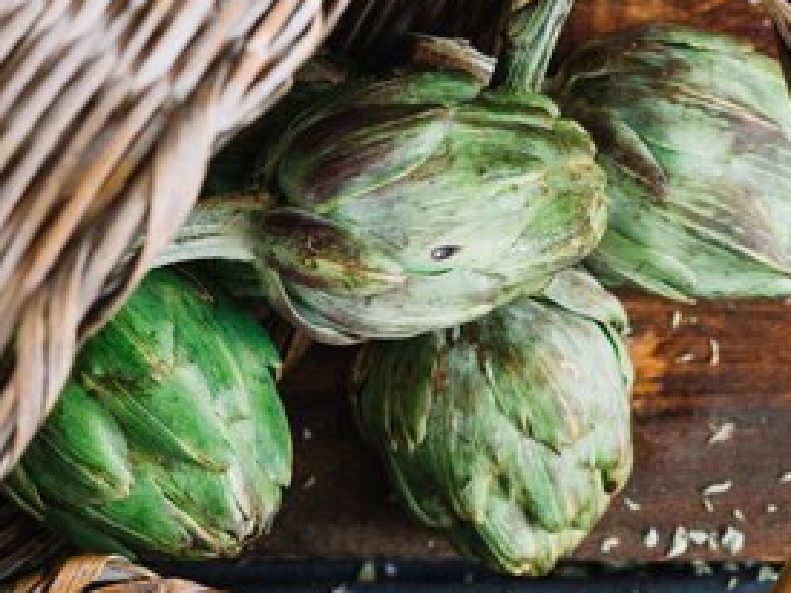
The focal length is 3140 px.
Q: Estimate depth: the artichoke stem seen at (220, 228). Answer in cm.
A: 92.3
Q: Compute the depth of the artichoke seen at (415, 200) in camera coordinates. Answer in cm.
A: 90.3
Q: I need the actual distance from the artichoke seen at (415, 200) to the artichoke stem seen at (220, 228), not the on-screen one. Answer in cm.
A: 6.3
